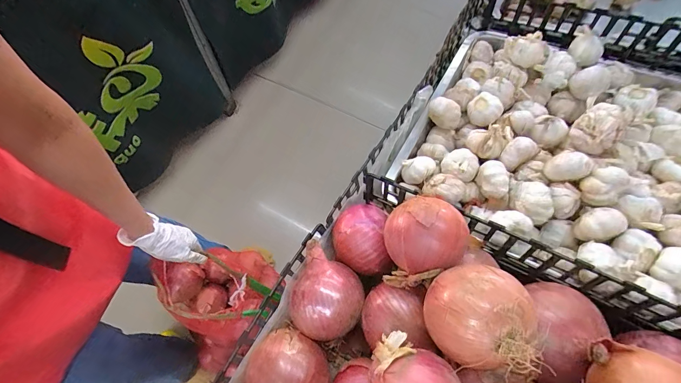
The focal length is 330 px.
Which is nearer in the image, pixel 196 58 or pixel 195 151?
pixel 196 58

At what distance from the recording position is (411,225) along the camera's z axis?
329mm

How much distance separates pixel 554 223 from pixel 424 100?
0.789ft

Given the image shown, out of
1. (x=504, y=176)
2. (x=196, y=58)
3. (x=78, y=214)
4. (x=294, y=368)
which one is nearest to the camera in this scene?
(x=294, y=368)

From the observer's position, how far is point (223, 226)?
1.55 m

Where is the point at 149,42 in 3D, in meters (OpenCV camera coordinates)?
(-0.515, -0.403, 0.885)

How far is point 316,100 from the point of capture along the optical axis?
1.48 metres

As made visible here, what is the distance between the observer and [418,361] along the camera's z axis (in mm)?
284

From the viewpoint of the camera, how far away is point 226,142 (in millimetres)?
1458

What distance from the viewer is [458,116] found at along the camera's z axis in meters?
0.48

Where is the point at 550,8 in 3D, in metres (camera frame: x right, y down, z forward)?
(0.340, -0.295, 0.529)

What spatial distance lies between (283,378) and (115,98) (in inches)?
35.99

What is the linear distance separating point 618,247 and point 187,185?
1.50m

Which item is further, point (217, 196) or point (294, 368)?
point (217, 196)

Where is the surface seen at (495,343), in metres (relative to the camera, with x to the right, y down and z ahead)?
(0.126, 0.124, 0.266)

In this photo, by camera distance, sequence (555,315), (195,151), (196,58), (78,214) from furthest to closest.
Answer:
1. (195,151)
2. (196,58)
3. (78,214)
4. (555,315)

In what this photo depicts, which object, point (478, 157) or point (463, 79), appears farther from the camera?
point (463, 79)

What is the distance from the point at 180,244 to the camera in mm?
570

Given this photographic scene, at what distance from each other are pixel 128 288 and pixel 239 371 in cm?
80.5

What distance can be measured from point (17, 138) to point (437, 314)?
1.413 ft

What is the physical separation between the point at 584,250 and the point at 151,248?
1.957 feet

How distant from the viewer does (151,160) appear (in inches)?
46.34

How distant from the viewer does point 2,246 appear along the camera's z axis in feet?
1.19
